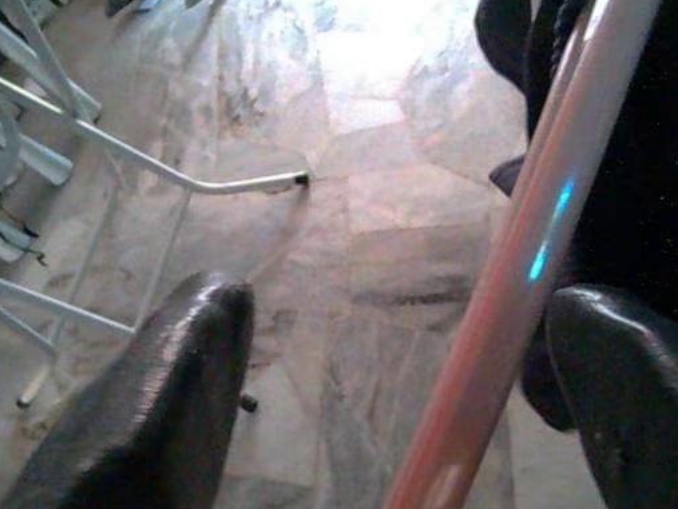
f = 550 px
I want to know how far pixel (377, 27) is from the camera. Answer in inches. 52.3 inches
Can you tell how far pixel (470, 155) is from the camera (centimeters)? 101.9 centimeters
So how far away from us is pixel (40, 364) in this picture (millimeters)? 1220 millimeters
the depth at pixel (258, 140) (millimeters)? 1290 millimeters
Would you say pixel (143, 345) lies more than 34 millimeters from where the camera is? yes
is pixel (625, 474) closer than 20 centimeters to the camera yes
